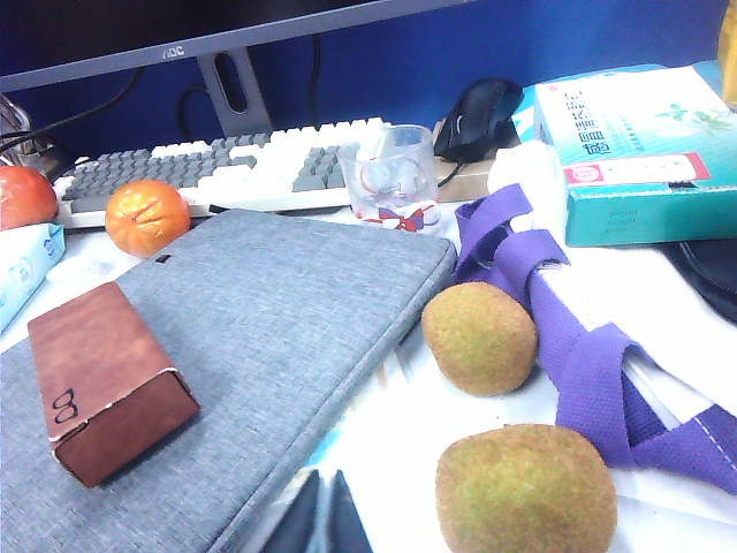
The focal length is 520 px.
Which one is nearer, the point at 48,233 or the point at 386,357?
the point at 386,357

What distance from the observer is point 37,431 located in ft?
1.012

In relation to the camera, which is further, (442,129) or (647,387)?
(442,129)

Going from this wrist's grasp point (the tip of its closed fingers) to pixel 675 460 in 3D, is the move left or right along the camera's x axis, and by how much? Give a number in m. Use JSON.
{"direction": "right", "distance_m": 0.128}

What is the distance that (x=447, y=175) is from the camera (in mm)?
507

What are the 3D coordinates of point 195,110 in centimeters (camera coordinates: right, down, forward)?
(-23.9, -21.9, 69.9)

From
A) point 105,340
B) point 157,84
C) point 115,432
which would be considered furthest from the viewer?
point 157,84

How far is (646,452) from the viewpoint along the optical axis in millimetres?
214

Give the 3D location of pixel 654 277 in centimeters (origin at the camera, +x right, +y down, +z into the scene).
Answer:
(15.3, 0.1, 28.8)

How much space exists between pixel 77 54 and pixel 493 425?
538 millimetres

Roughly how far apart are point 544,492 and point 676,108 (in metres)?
0.259

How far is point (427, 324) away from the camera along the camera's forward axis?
29.8cm

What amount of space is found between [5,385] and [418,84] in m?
0.495

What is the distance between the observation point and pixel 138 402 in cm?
25.5

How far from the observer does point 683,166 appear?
0.282m

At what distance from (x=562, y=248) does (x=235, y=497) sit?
0.217m

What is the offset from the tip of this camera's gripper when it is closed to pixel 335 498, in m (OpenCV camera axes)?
(-0.010, 0.072, 0.162)

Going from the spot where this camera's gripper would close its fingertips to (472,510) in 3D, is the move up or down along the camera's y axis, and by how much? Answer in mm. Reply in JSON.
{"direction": "down", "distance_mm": 50}

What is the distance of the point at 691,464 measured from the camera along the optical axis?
205 mm

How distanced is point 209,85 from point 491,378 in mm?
517

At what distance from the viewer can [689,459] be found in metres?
0.205

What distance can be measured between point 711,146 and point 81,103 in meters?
0.743

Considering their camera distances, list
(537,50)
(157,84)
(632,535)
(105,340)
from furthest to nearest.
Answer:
(157,84), (537,50), (105,340), (632,535)

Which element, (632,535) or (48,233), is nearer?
(632,535)

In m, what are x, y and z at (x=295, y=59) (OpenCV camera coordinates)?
(-0.094, -0.254, 0.619)

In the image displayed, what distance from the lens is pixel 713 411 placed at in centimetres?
20.5

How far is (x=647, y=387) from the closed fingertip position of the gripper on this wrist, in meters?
0.174
